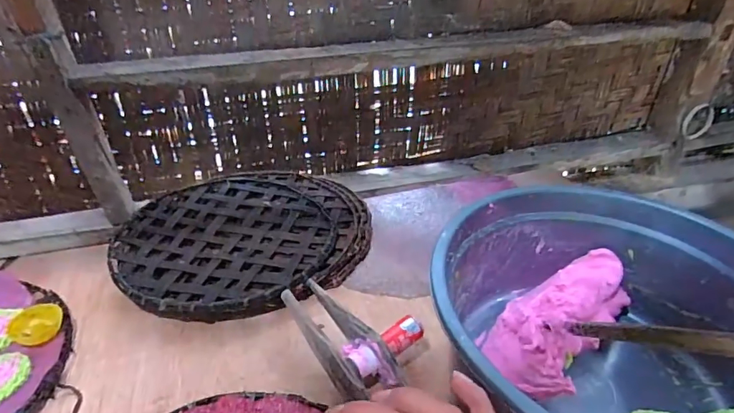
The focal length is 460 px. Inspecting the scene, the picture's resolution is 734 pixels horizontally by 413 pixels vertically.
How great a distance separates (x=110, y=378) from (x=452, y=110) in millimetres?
820

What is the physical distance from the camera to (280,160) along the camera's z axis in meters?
1.022

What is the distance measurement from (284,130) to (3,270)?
54.4 cm

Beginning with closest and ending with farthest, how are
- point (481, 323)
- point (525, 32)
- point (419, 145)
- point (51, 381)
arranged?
point (51, 381), point (481, 323), point (525, 32), point (419, 145)

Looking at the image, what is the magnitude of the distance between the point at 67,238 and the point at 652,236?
0.981m

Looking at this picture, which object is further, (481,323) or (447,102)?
(447,102)

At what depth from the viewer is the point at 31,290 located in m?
0.696

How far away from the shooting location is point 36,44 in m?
0.681

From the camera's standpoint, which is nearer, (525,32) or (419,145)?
(525,32)

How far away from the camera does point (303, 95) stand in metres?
0.959

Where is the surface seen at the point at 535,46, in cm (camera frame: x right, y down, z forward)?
(33.2, -31.7, 91.0)

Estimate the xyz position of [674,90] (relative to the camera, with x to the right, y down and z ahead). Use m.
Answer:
(0.761, -0.286, 1.137)

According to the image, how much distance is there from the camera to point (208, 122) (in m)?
0.942

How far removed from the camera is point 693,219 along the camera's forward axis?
58.7 cm

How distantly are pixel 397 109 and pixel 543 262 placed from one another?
1.539ft

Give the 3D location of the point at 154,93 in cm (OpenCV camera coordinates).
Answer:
(-40.9, -21.7, 88.6)

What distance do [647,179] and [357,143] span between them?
80.9cm

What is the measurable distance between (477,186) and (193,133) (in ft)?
1.947

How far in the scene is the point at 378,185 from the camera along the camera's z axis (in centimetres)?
101.9

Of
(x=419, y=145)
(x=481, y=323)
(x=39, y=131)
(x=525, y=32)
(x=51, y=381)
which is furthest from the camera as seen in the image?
(x=419, y=145)

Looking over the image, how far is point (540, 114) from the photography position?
3.749 feet

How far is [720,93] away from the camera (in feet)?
4.023

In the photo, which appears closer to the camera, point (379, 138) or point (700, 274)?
point (700, 274)
